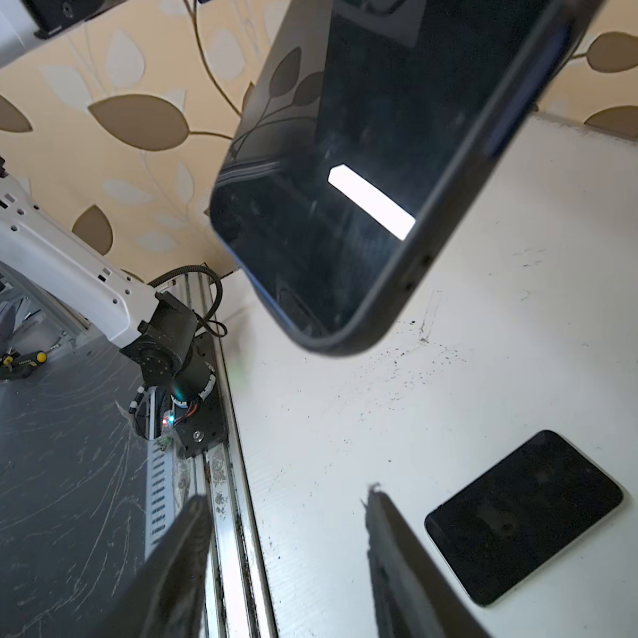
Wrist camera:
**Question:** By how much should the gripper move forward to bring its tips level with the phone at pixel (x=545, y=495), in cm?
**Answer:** 13.9 centimetres.

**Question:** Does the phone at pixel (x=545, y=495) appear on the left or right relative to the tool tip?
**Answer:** Right.

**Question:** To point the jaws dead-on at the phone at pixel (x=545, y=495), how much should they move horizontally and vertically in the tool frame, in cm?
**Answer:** 22.0 centimetres right / 17.8 centimetres down.

